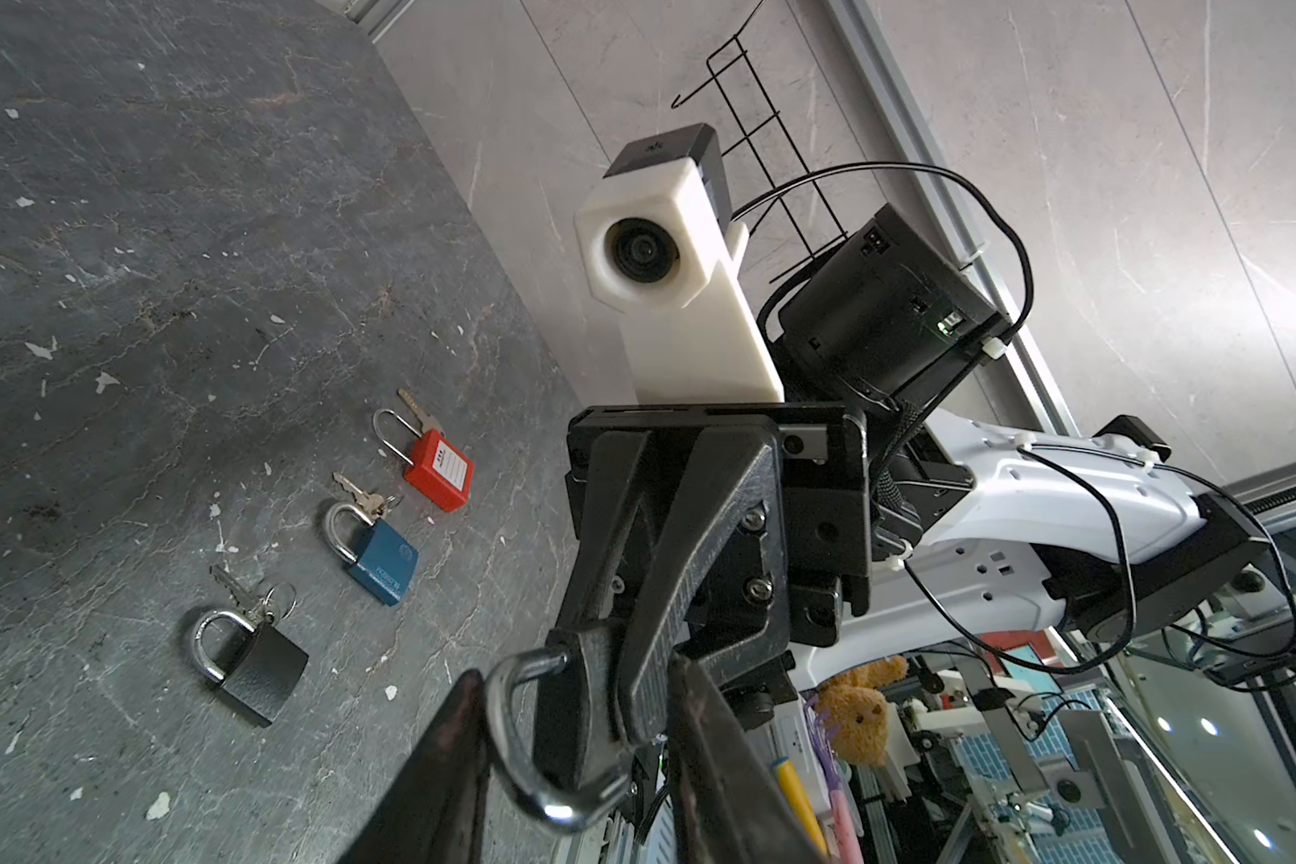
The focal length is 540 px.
Q: If a printer prints this photo starting from its bottom edge, which of the black padlock seen at (259,680) or the red lock gets printed first?
1) the black padlock 2) the red lock
A: 1)
Q: If the photo is revealed on screen with a downward wipe, which of the red lock or the black padlock seen at (259,680) shows up first?
1) the black padlock 2) the red lock
A: 2)
Q: To stretch a string straight from the camera to one object, which needs the longer string, the black padlock seen at (259,680) or the red lock?
1) the red lock 2) the black padlock
A: 1)
Q: After a vertical flip of this frame, where would the red lock appear: right or left?
1) right 2) left
A: 2)
Q: Adding atmospheric haze in post, where far objects fade toward gray, which of the black padlock seen at (259,680) or the red lock would fade more toward gray?
1) the red lock 2) the black padlock
A: 1)
